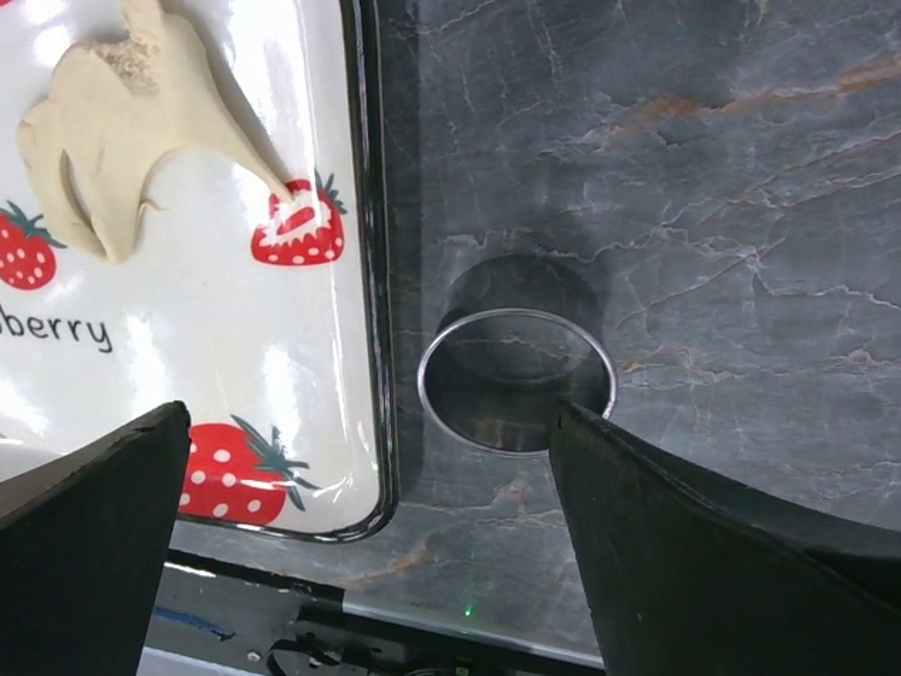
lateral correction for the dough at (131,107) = Left.
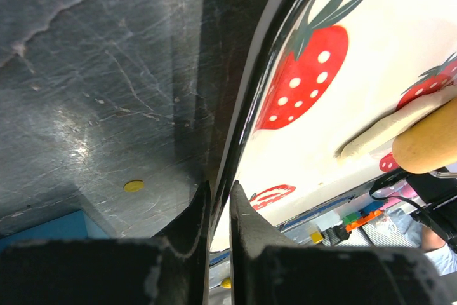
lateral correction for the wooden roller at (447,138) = Right.
